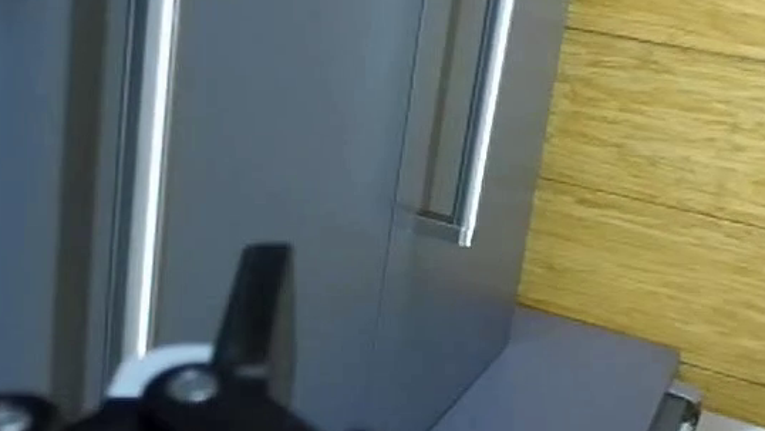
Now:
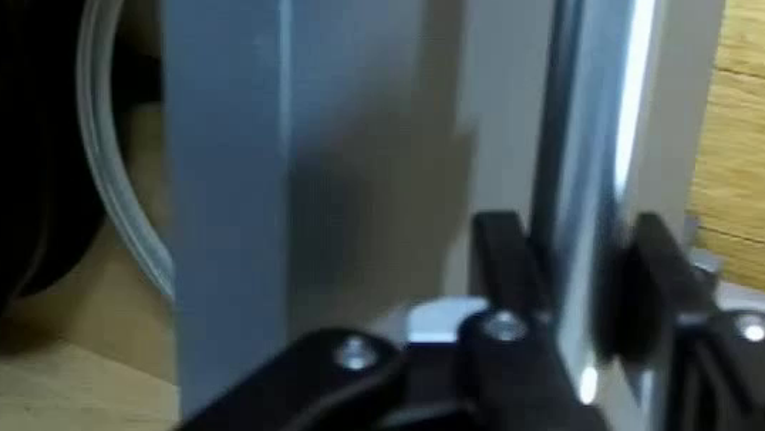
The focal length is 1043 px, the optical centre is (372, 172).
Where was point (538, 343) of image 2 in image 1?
on the gripper
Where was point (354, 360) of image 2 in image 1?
on the gripper
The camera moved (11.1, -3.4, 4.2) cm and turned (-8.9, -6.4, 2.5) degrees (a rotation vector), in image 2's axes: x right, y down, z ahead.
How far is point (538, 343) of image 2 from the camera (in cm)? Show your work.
Match in image 1: it moves with the camera, so can't triangulate
Estimated depth ≈ 12.5 cm
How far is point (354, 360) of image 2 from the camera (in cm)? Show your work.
Match in image 1: it moves with the camera, so can't triangulate
Estimated depth ≈ 11.8 cm
